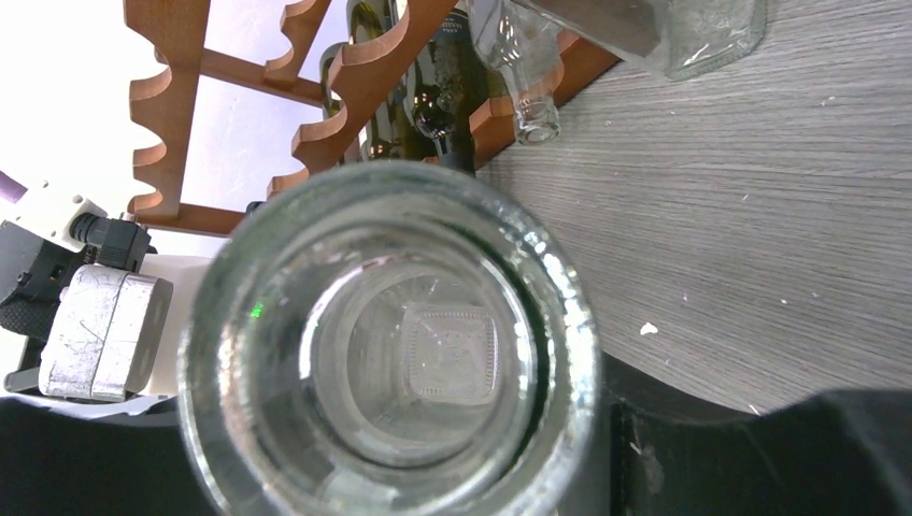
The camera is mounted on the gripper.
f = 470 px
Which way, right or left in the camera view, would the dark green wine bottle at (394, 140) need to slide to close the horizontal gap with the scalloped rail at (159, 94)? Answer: left
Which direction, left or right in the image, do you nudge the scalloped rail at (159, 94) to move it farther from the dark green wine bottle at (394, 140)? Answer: left
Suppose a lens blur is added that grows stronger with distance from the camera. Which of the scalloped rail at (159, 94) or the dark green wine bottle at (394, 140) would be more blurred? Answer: the dark green wine bottle
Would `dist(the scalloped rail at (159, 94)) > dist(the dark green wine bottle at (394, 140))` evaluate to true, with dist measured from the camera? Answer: no
